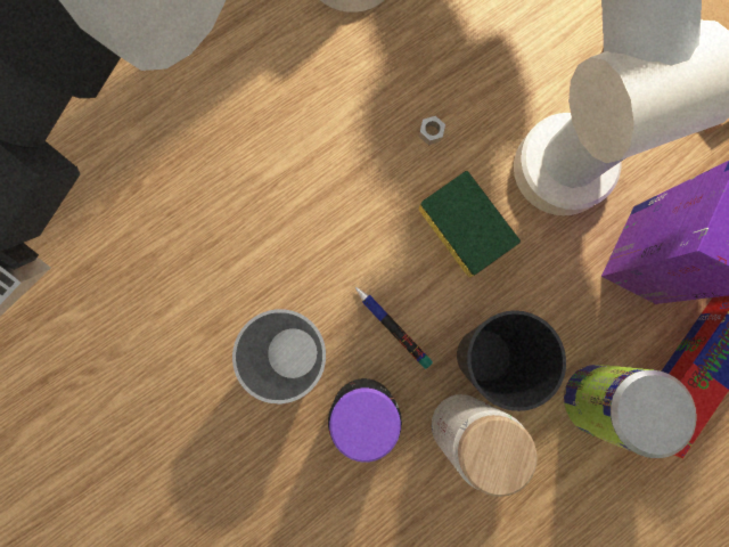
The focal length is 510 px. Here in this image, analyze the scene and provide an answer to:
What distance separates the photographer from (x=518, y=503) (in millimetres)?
530

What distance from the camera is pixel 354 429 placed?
0.443 metres

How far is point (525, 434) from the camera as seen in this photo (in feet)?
1.291

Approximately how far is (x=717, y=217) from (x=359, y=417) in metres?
0.333

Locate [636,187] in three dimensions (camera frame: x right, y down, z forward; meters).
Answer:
(0.306, -0.097, 0.575)

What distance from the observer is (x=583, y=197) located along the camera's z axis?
537mm

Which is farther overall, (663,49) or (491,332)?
(491,332)

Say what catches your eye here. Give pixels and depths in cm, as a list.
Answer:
- cup [279,356]: 54.3 cm
- jar [365,421]: 44.4 cm
- nut [432,123]: 57.5 cm
- marker [394,329]: 54.0 cm

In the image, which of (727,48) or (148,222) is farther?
(148,222)

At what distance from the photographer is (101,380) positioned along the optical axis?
54.2 cm

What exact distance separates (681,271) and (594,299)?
116mm

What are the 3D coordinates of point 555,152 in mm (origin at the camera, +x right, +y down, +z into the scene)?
(190, -121, 509)

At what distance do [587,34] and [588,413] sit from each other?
430 millimetres

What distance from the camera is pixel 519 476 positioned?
39.0 centimetres

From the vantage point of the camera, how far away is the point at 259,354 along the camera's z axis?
0.514m

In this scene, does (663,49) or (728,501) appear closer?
(663,49)

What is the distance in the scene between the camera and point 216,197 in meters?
0.569

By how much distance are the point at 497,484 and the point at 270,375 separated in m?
0.242
